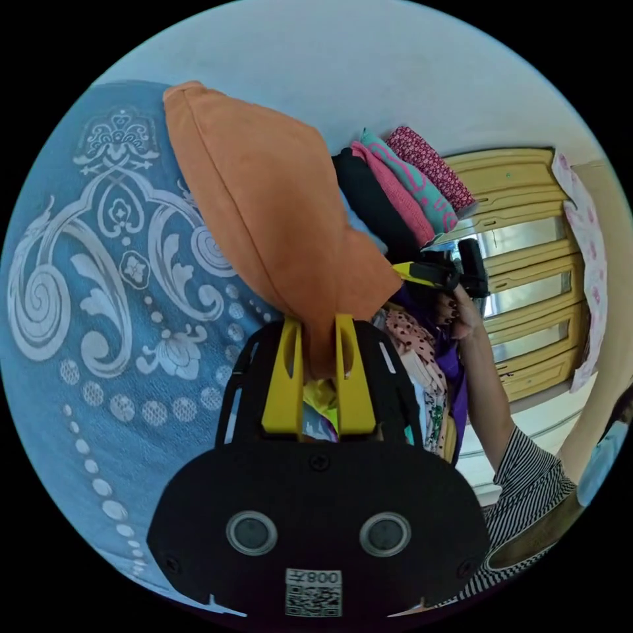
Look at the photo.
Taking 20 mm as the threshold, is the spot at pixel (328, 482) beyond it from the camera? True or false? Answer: true
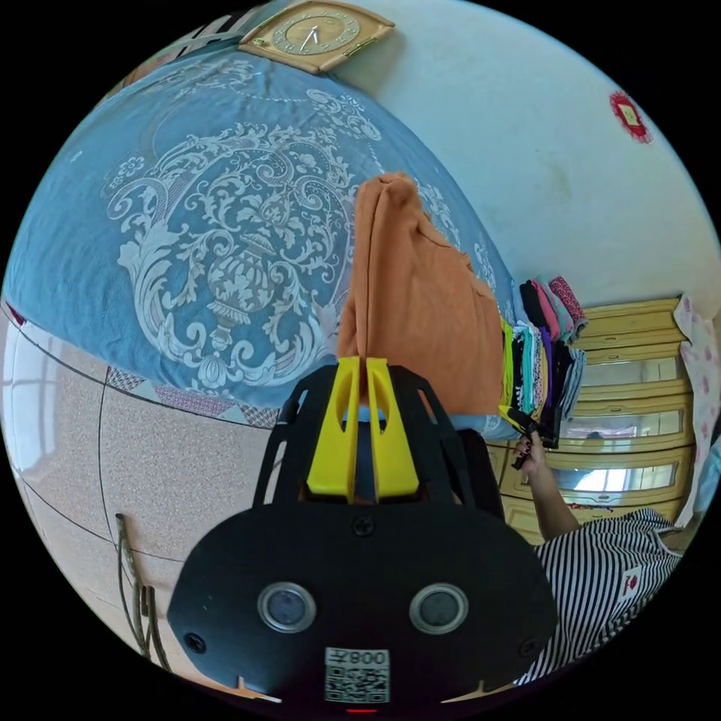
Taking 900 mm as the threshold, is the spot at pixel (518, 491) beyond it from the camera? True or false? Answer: true
